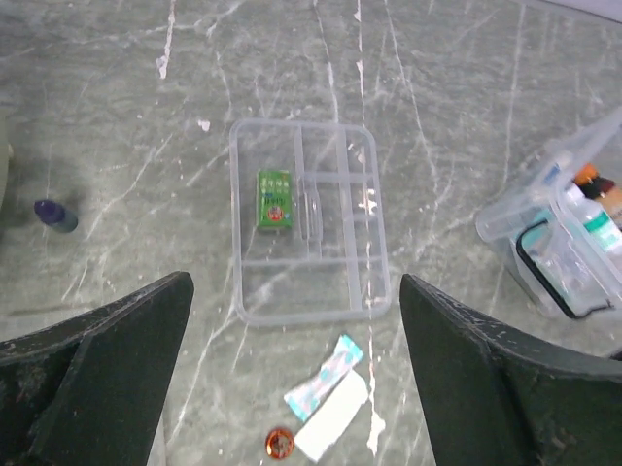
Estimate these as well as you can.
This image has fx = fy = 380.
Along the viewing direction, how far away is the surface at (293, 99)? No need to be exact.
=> 17in
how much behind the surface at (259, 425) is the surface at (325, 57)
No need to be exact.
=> 4in
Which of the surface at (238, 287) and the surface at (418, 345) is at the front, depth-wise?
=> the surface at (418, 345)
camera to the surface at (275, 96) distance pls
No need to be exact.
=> 17in
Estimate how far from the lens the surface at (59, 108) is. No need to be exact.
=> 14in
